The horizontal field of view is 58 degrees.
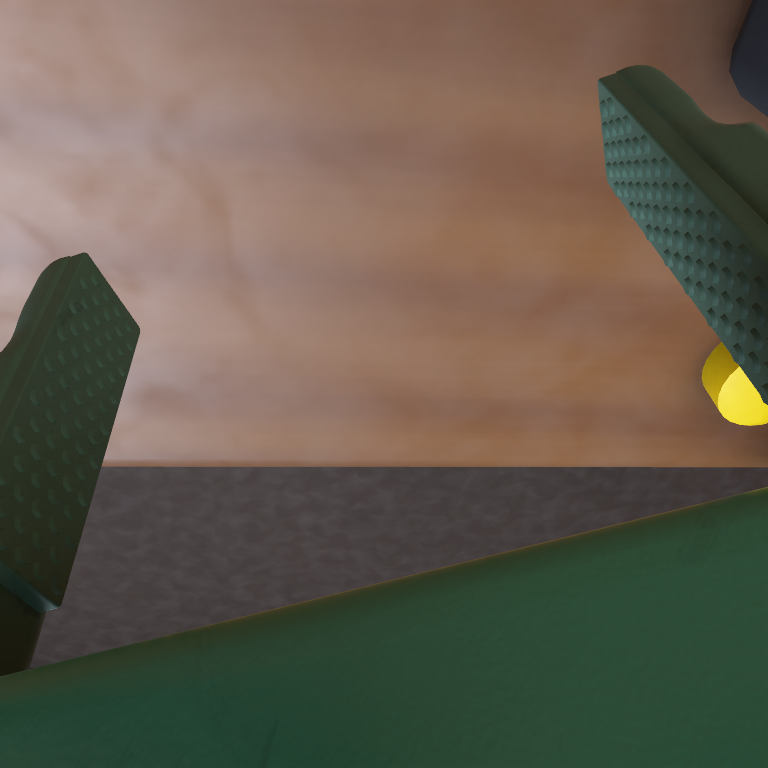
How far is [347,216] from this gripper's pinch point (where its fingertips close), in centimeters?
8.4

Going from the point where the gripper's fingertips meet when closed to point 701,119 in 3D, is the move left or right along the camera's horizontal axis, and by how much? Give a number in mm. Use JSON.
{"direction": "right", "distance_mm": 57}

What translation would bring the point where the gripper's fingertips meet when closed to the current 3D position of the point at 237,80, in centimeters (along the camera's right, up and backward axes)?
(-3.3, 5.0, -5.0)

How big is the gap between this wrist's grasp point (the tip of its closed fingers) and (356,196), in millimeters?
81

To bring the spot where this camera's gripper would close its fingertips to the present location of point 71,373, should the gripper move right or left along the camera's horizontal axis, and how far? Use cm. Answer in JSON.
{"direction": "left", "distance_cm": 4.9}

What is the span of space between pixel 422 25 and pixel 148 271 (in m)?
0.115

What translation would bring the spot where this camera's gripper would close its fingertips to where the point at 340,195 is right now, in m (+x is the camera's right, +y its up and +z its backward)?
(-0.006, 0.025, -0.076)

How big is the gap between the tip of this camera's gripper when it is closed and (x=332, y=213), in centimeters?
8.3

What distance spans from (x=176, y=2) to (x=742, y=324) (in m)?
0.160

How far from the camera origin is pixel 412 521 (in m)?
1.628

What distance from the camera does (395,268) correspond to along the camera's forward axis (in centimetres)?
23.8

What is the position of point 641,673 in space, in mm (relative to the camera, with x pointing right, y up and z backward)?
(15, -17, -41)

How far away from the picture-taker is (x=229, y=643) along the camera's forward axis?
51 millimetres

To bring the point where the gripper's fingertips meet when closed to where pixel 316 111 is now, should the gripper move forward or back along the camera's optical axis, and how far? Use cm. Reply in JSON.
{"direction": "forward", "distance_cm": 5.8}

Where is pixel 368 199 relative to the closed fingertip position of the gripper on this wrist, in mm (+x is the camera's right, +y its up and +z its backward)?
(3, 24, -78)

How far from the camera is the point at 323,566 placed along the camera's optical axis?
1722 millimetres

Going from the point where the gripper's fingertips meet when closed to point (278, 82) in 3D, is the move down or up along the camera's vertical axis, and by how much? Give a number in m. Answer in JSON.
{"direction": "up", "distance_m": 0.050}

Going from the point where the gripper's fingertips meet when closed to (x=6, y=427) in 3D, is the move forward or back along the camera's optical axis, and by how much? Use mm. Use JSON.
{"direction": "back", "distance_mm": 37}

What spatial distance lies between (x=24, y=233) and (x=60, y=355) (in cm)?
11.8

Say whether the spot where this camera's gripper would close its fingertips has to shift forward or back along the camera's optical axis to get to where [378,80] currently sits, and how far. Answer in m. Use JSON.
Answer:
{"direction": "forward", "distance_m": 0.054}
